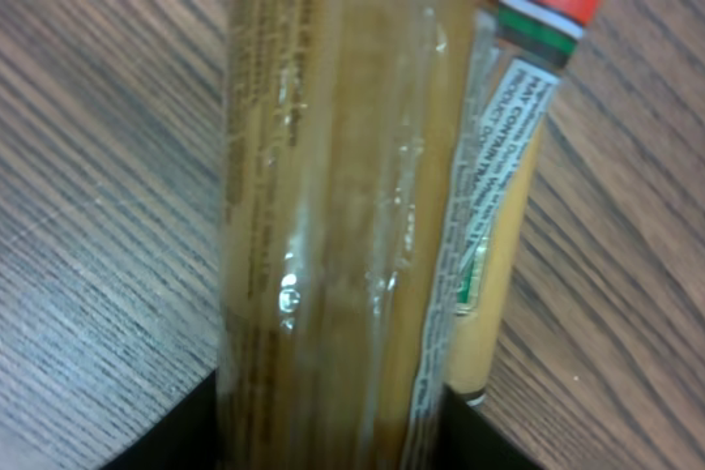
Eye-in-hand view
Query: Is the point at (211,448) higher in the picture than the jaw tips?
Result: no
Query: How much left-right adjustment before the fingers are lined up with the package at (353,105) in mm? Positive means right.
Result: 4
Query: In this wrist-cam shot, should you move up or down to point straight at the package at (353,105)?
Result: up
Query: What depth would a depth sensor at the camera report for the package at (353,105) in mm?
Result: 67
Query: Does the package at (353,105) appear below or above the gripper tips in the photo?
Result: above
